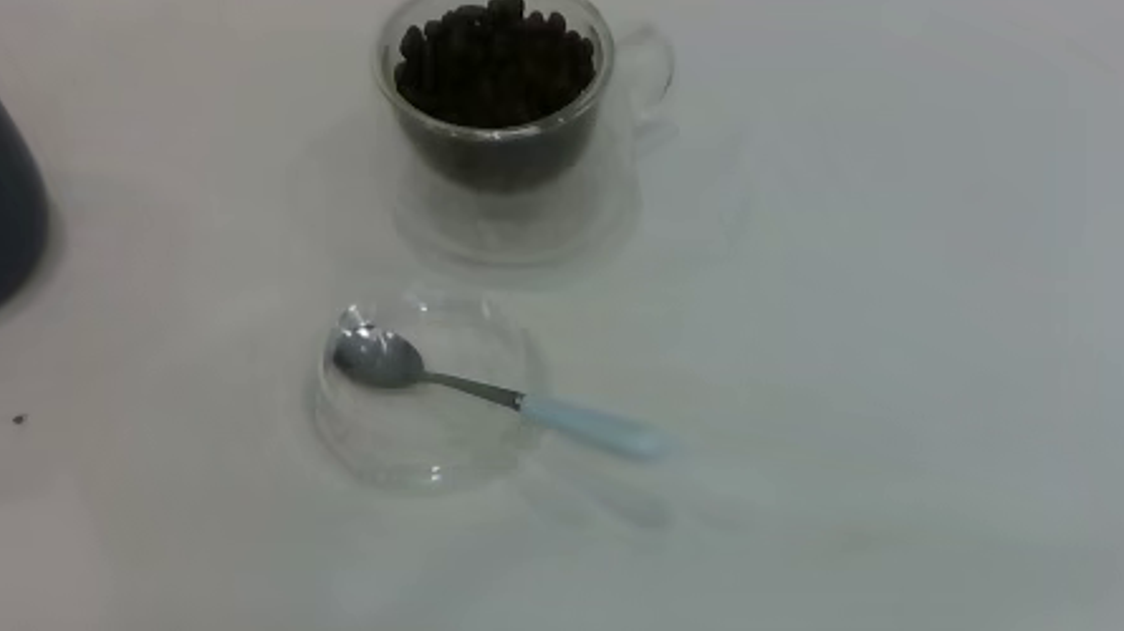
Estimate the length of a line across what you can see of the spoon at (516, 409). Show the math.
Actual span ≈ 12.5 cm
Endpoints: (340, 339), (645, 461)
Apparent span = √((645 - 340)² + (461 - 339)²) = 328 px
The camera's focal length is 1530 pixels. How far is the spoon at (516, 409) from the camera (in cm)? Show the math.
Depth = focal length · actual span / apparent span = 1530 · 12.5 / 328 = 58.3 cm
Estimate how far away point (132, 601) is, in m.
0.520
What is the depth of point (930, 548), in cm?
54.2
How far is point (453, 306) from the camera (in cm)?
59.2
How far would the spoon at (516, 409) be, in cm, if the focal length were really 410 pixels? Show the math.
Depth = focal length · actual span / apparent span = 410 · 12.5 / 328 = 15.6 cm
